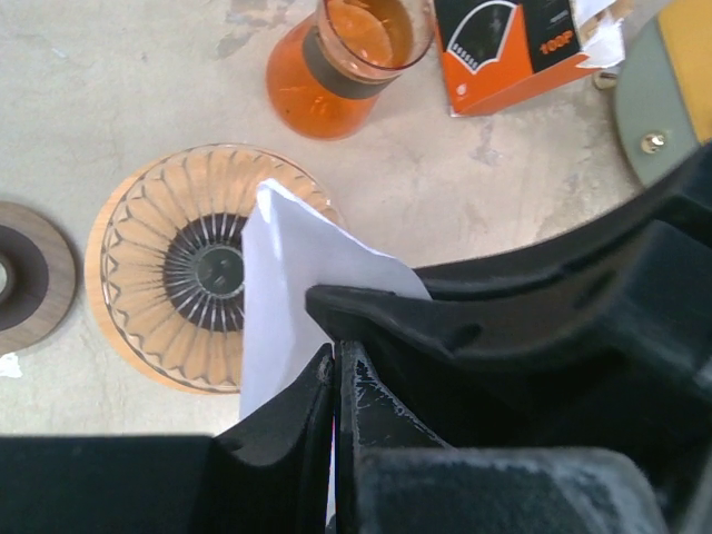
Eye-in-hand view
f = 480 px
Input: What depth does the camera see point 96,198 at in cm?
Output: 34.1
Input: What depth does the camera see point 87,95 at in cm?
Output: 33.8
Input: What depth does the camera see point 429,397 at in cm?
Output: 11.8
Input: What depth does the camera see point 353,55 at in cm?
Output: 27.3
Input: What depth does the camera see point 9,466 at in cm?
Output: 3.4
